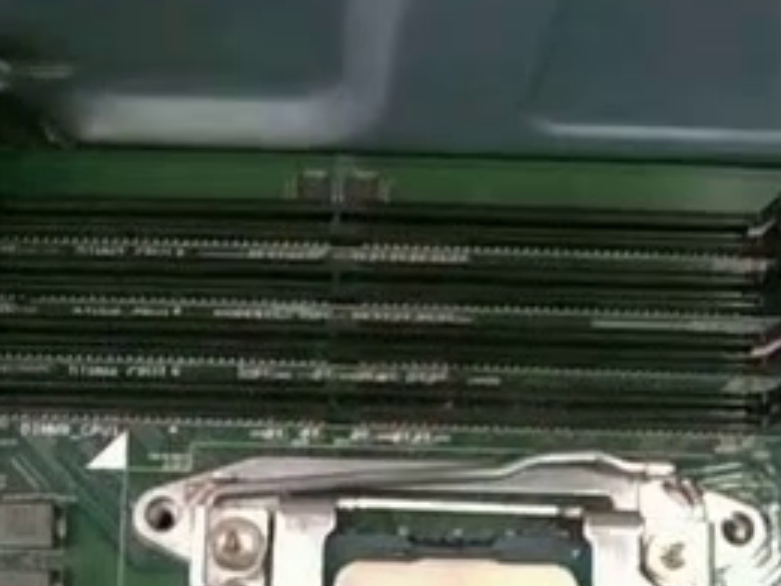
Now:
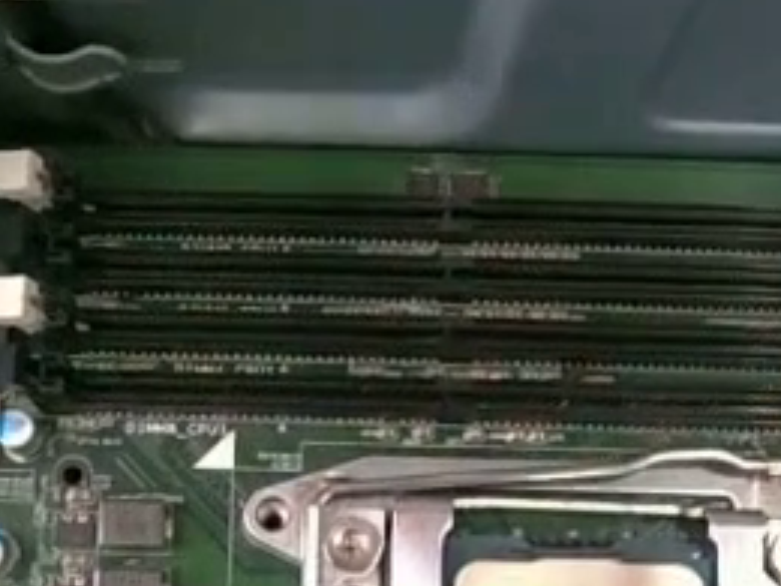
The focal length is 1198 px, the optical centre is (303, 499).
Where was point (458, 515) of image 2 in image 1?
[341, 515]
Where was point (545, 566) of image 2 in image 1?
[425, 565]
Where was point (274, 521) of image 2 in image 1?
[165, 520]
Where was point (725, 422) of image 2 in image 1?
[608, 422]
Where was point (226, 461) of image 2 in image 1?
[119, 461]
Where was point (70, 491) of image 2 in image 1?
out of view
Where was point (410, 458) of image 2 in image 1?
[297, 459]
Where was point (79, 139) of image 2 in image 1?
out of view
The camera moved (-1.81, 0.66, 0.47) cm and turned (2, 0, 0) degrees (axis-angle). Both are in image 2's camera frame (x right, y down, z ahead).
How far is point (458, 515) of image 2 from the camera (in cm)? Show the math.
In image 1: (341, 515)
Lens distortion: small
Corrected for the turn = (341, 515) rotated by (-2, 0, 0) degrees = (341, 557)
Parallax in x = 341 − 458 = -117 px
Pixels from centre = 341 − 303 = 38 px
Depth = (focal length × move right − pixels from centre × move ahead) ÷ parallax = (1198 × (-1.81) − 38 × 0.47) ÷ (-117) = (-2168.38 − 17.86) ÷ (-117) = -2186.24 ÷ (-117) = 18.7 cm
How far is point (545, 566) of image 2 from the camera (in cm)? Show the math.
In image 1: (425, 565)
Lens distortion: small
Corrected for the turn = (425, 565) rotated by (-2, 0, 0) degrees = (425, 607)
Parallax in x = 425 − 545 = -120 px
Pixels from centre = 425 − 303 = 122 px
Depth = (focal length × move right − pixels from centre × move ahead) ÷ parallax = (1198 × (-1.81) − 122 × 0.47) ÷ (-120) = (-2168.38 − 57.34) ÷ (-120) = -2225.72 ÷ (-120) = 18.5 cm
